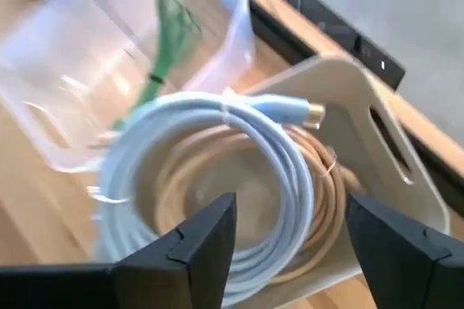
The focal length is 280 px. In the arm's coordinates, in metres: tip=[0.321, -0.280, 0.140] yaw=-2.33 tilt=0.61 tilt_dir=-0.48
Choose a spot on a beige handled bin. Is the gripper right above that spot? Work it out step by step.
Beige handled bin: at (380, 163)
Spot straight below the gripper: (305, 207)
Gap right in the image ~ 0.053 m
Gap up in the image ~ 0.033 m
Image right, in the arm's axes = (cos(yaw), sin(yaw)) = (cos(-2.33), sin(-2.33)) = (-0.688, -0.725)
Image up, in the arm's axes = (-sin(yaw), cos(yaw)) = (0.725, -0.688)
Move = gap right * image right + gap up * image up = 0.053 * (-0.688, -0.725) + 0.033 * (0.725, -0.688) = (-0.013, -0.061) m
Target = tip + move = (0.321, -0.280) + (-0.013, -0.061) = (0.308, -0.341) m
Length of the move = sqrt((-0.013)**2 + (-0.061)**2) = 0.062 m
Lined up (within 0.02 m)? 0.062 >= 0.02, so no
